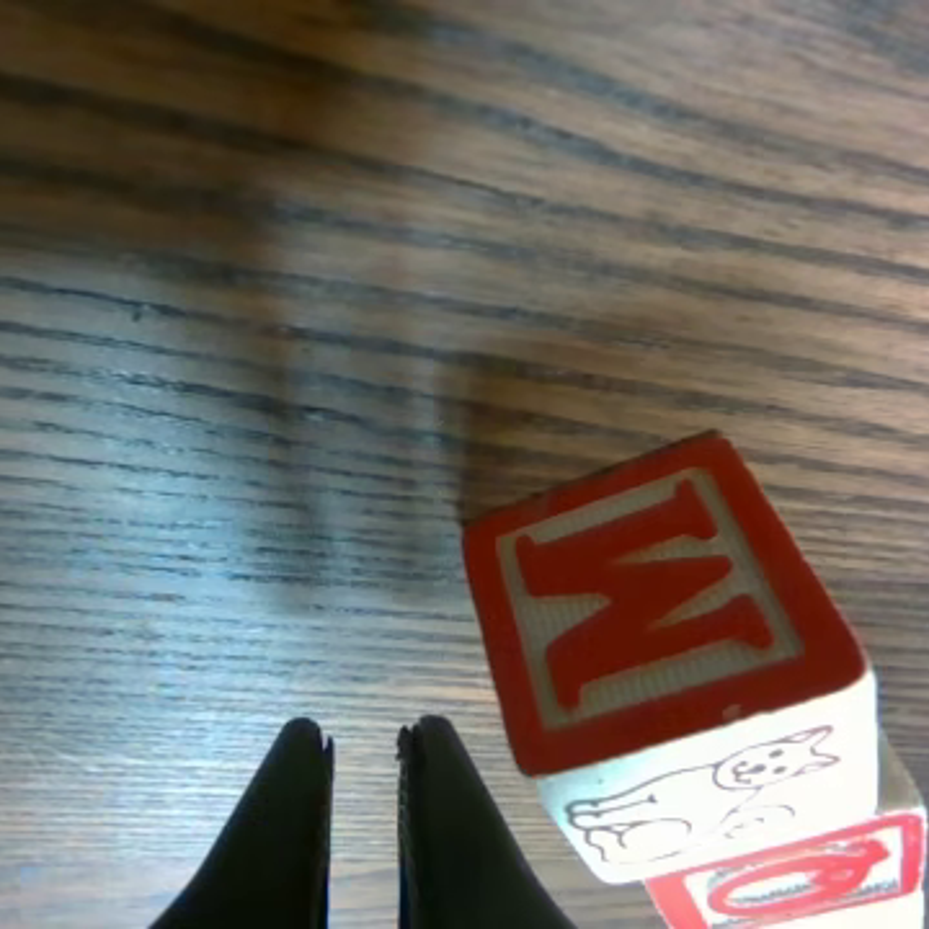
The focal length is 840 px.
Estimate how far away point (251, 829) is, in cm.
6.8
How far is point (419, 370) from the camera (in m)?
0.078
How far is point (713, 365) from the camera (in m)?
0.081
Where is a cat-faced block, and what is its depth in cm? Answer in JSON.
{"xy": [674, 654], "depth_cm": 7.2}
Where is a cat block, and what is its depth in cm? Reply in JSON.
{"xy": [842, 878], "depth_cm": 9.4}
